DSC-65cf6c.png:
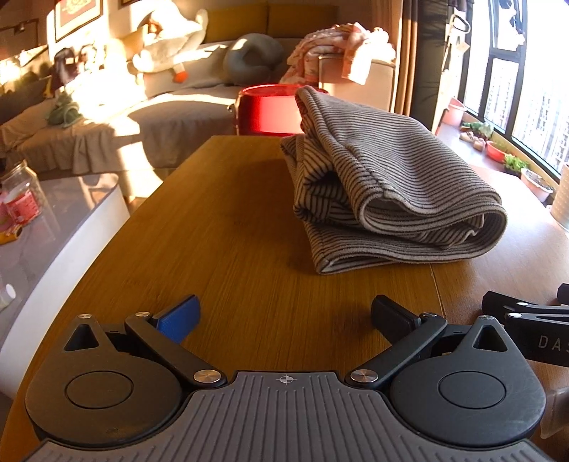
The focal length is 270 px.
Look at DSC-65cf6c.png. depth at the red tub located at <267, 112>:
53.2 centimeters
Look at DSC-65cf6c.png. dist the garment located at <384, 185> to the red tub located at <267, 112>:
46.4 centimeters
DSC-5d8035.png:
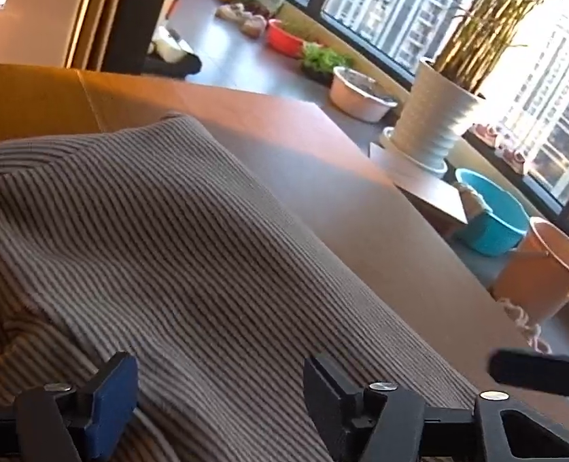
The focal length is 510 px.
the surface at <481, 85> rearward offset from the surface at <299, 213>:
151.4 centimeters
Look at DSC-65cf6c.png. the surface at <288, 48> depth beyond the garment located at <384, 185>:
100.4 centimeters
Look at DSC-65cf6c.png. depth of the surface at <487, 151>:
197.4 centimeters
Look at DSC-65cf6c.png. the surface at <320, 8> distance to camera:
109.8 centimeters
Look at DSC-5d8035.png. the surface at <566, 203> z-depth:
189.7 centimeters
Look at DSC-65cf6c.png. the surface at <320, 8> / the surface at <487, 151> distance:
205.0 centimeters
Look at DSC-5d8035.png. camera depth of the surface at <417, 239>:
41.7 centimeters
